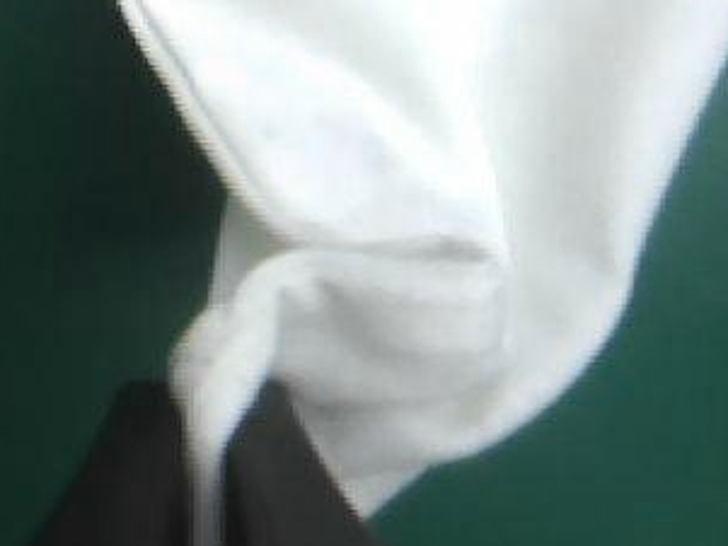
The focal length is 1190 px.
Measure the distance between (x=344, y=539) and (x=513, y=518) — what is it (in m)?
0.135

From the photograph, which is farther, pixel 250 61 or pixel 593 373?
pixel 593 373

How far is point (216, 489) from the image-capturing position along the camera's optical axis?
0.339 ft

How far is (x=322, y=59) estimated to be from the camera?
0.549 feet

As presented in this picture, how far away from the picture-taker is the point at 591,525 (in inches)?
8.82

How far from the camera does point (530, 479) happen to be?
0.219m

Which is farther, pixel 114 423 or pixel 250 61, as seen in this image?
pixel 250 61

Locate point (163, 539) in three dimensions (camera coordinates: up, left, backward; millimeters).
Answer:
(-19, 15, -89)

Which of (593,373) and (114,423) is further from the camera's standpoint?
(593,373)

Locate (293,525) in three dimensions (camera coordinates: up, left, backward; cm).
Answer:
(-1.8, 0.5, -9.0)

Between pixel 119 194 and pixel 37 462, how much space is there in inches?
1.87

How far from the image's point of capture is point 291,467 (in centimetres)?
9.9

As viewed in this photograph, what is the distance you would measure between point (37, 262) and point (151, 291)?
19mm

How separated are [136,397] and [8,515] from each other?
0.323ft

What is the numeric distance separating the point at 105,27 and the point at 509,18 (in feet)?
0.199

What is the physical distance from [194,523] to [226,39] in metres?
0.080

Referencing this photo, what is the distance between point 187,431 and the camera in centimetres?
10.6

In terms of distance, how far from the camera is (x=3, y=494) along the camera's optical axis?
19.6 centimetres

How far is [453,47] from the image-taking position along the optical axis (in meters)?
0.175

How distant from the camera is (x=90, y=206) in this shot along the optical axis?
0.186 m

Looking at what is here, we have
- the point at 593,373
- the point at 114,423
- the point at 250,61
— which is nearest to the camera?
the point at 114,423

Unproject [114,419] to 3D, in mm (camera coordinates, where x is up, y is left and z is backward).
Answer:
(-13, 22, -106)

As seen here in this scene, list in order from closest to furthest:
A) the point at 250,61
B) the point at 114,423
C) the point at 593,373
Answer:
the point at 114,423 → the point at 250,61 → the point at 593,373
